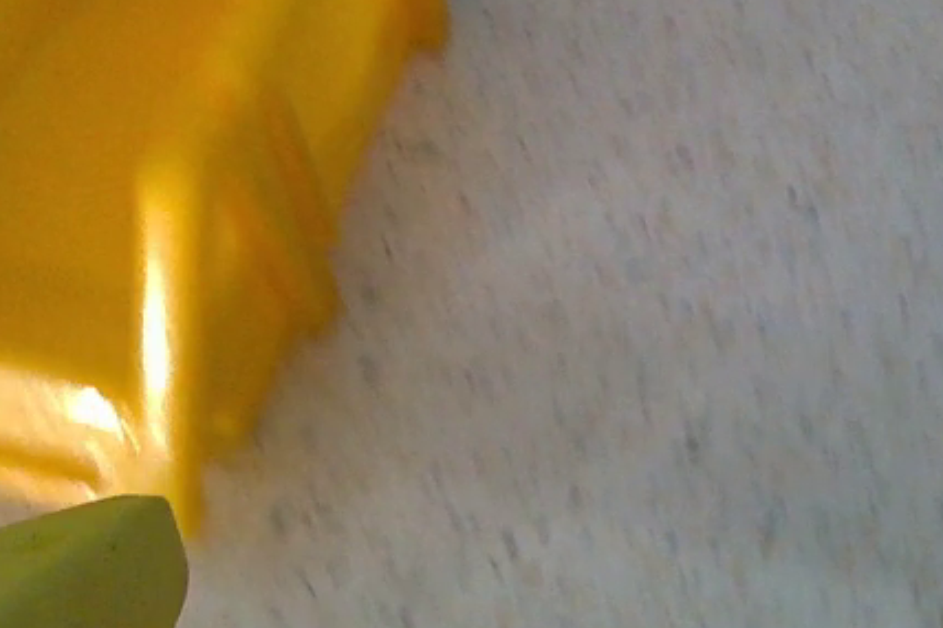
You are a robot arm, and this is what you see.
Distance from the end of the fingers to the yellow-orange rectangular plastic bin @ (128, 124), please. ~19.0 centimeters
